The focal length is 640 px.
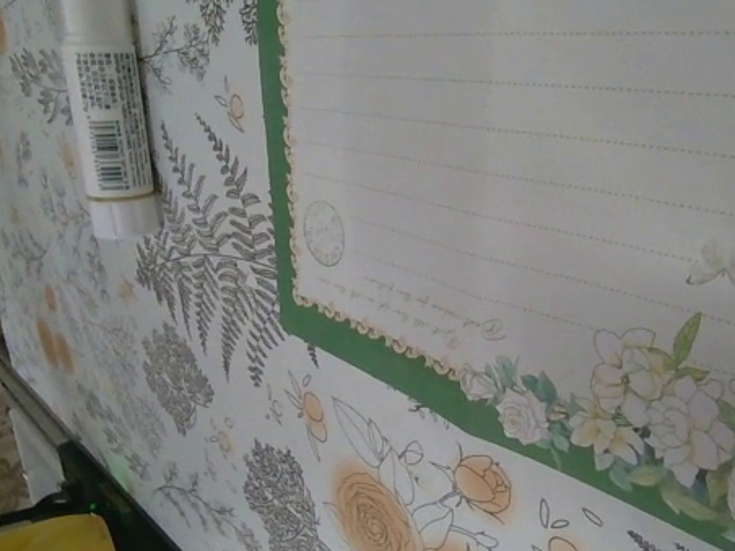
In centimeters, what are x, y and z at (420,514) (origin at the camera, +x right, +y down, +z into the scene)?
(1.5, 7.0, 18.1)

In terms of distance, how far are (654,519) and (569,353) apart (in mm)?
37

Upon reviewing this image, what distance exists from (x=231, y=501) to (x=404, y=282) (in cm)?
17.3

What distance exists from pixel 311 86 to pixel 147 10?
0.328 feet

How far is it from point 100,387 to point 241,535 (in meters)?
0.166

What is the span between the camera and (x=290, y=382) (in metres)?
0.221

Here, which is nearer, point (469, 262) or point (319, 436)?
point (469, 262)

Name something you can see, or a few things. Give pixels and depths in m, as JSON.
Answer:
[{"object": "letter", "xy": [581, 156], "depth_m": 0.117}, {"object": "glue stick", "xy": [106, 99], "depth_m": 0.241}]

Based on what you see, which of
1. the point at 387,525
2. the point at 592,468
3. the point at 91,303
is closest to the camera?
the point at 592,468

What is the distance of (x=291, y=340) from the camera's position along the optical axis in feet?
0.700

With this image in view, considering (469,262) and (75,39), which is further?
(75,39)

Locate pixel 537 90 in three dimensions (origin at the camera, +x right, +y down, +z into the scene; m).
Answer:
(0.033, -0.036, 0.122)

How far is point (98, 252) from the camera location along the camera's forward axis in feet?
1.127

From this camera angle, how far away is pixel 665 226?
10.7 centimetres

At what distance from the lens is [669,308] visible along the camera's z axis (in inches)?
4.33

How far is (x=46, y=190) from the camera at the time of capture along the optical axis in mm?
388

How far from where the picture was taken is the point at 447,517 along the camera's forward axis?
0.172 meters

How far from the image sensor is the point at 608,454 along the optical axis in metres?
0.127
